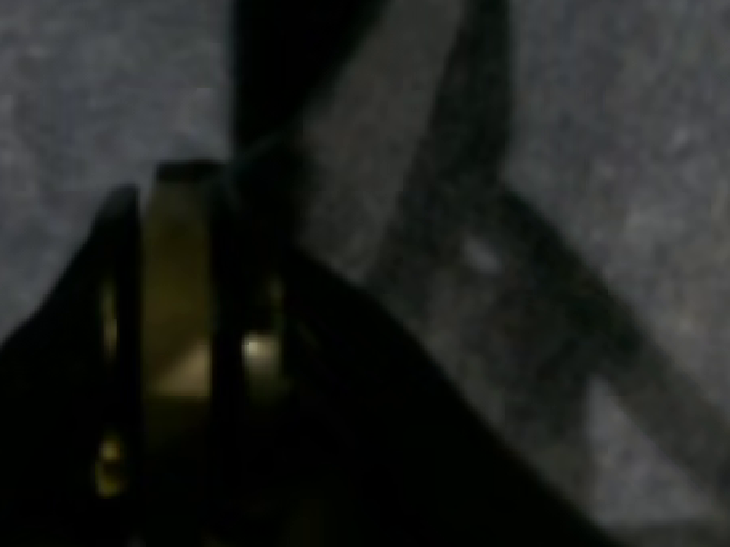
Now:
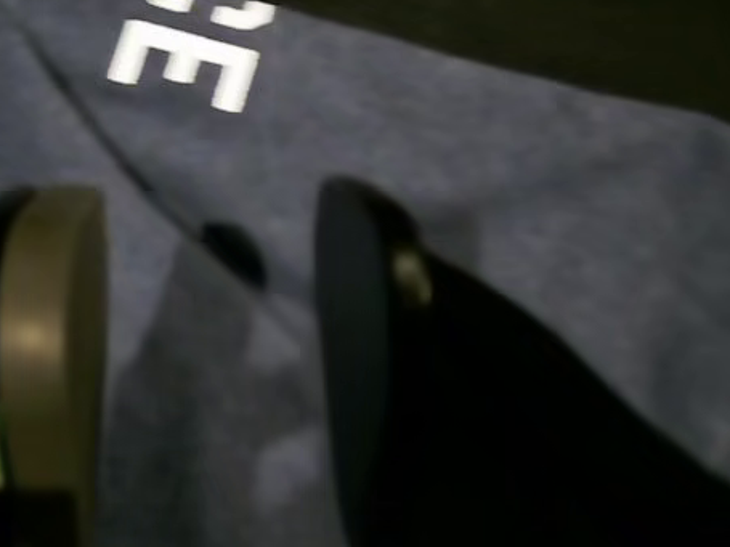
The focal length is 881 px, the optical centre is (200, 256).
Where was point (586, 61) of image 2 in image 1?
out of view
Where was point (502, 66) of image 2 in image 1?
out of view
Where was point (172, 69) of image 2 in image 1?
out of view
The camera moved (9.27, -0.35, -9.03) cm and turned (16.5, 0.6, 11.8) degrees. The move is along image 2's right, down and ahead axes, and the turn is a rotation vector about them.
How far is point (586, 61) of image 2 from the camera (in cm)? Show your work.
Match in image 1: out of view, so can't triangulate
Depth: about 24.8 cm
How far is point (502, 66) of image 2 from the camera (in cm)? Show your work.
Match in image 1: out of view, so can't triangulate
Depth: about 24.8 cm
